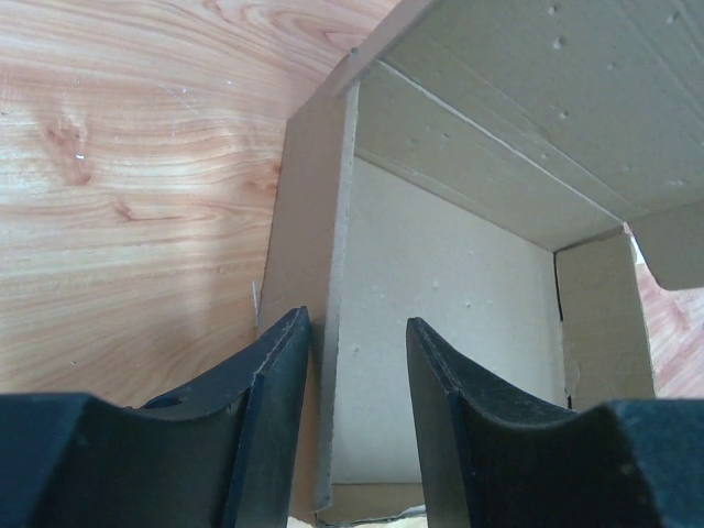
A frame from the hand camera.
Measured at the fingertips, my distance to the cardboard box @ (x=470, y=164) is 151 millimetres.
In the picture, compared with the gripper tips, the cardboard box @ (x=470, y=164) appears higher.
